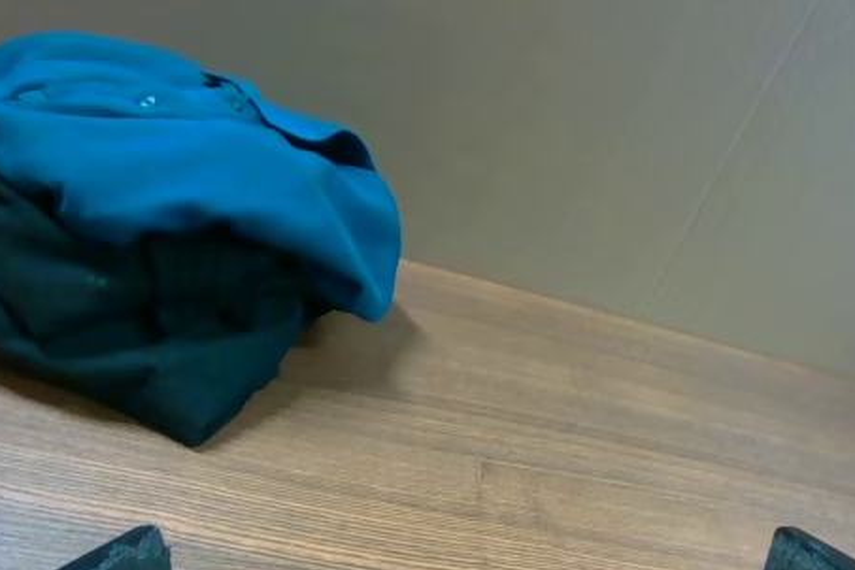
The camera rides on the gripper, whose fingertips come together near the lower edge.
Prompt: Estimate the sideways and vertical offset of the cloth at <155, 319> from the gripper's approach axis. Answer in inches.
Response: left 6.7 inches / down 2.4 inches

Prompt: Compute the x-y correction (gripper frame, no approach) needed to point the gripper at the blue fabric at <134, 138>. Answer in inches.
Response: left 7.0 inches / up 1.1 inches

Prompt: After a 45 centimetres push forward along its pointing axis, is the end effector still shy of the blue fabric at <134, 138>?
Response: no

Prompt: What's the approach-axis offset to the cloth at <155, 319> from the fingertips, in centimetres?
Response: 22.6 centimetres

